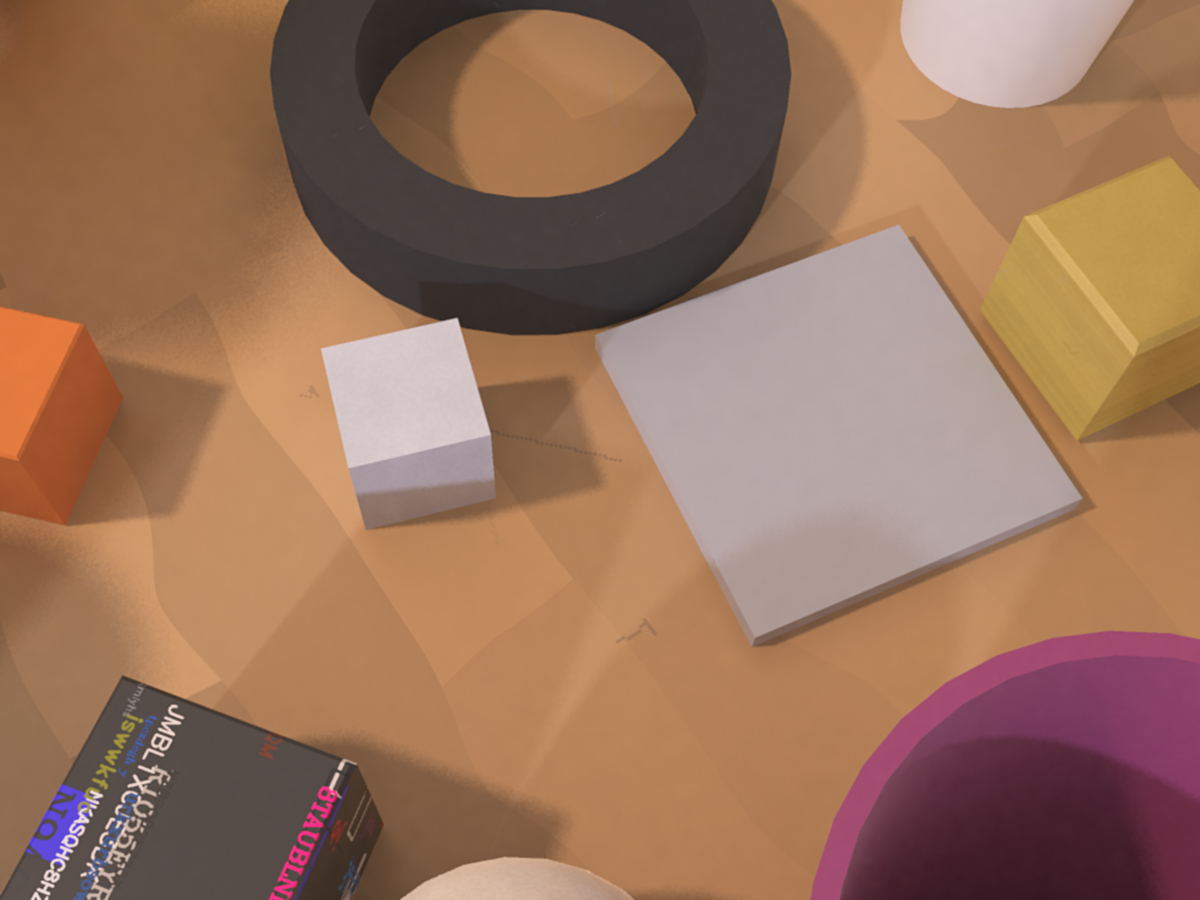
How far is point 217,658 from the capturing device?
0.264 metres

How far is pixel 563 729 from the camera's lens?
0.259 metres

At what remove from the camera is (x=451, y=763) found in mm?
255

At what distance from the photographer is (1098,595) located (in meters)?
0.275

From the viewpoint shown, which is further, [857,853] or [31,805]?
[31,805]

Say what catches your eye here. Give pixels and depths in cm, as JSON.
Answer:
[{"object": "block", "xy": [1106, 297], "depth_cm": 26.5}]

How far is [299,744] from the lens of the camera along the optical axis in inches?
8.49

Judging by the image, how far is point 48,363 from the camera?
0.853 feet

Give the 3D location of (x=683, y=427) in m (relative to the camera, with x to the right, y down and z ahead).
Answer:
(0.017, -0.005, 0.284)

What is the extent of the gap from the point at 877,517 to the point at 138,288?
16.2cm

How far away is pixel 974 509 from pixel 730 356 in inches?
2.27

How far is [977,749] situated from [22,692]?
174 millimetres

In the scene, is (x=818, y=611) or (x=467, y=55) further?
(x=467, y=55)

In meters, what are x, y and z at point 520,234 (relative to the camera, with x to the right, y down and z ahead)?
(-0.016, -0.043, 0.282)

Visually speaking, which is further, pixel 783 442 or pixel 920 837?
pixel 783 442

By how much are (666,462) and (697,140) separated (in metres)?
0.069

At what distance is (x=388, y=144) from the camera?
292 mm

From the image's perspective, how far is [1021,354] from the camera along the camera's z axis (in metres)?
0.295
